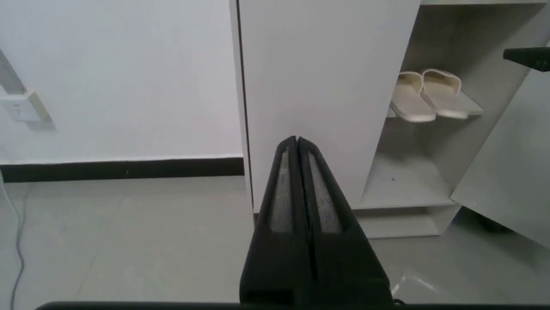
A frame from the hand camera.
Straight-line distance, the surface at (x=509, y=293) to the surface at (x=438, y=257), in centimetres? 14.8 centimetres
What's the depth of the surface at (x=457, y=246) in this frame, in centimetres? 66.2 centimetres
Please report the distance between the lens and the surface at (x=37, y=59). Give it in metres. 0.583 metres
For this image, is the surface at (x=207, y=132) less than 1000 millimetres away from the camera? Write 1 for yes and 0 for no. 1
